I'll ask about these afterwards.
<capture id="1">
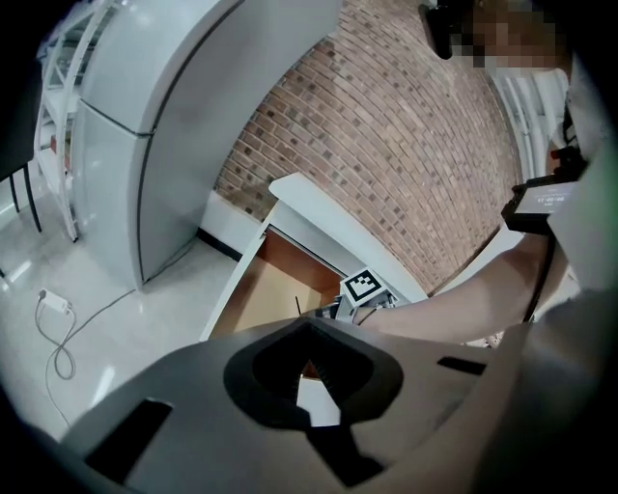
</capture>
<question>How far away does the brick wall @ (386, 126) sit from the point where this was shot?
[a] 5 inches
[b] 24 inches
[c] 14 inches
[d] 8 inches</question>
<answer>b</answer>
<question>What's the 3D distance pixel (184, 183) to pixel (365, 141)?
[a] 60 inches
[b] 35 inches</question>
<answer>b</answer>
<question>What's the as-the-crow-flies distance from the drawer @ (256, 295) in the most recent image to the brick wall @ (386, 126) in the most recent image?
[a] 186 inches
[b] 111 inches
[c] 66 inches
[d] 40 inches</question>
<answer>d</answer>
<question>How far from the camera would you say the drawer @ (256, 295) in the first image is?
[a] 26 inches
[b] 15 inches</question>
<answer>b</answer>
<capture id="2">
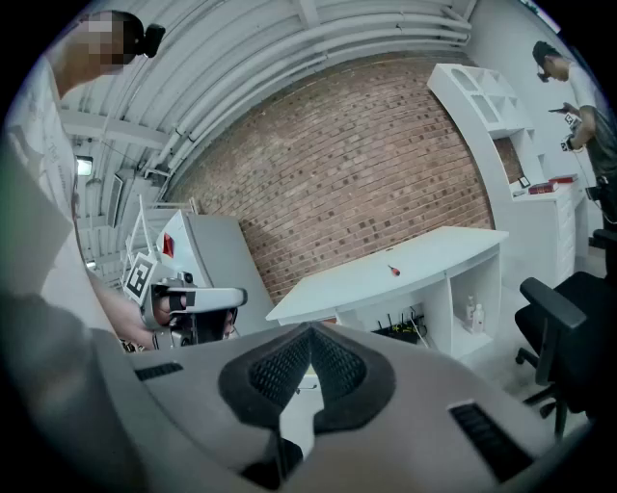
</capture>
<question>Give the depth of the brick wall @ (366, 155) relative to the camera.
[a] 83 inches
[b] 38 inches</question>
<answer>b</answer>
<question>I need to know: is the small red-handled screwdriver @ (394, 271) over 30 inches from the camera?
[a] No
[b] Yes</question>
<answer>a</answer>
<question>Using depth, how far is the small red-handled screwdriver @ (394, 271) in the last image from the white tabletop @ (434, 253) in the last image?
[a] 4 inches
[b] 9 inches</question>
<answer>b</answer>
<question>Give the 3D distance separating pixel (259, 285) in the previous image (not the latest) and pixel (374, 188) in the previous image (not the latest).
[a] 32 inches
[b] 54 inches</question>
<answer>a</answer>
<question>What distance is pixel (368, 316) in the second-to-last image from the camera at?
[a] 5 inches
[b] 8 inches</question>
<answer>b</answer>
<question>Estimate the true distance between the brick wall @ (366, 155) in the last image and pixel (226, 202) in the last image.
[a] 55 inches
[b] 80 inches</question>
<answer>a</answer>
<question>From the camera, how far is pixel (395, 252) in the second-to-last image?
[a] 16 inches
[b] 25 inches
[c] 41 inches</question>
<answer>c</answer>
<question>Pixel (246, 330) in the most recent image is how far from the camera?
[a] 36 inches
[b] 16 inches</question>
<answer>a</answer>
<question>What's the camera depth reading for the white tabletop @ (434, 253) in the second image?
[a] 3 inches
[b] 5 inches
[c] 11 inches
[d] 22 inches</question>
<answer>d</answer>
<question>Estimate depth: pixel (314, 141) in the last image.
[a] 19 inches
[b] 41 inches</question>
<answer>b</answer>
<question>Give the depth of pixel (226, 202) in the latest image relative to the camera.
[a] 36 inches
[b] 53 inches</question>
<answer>b</answer>
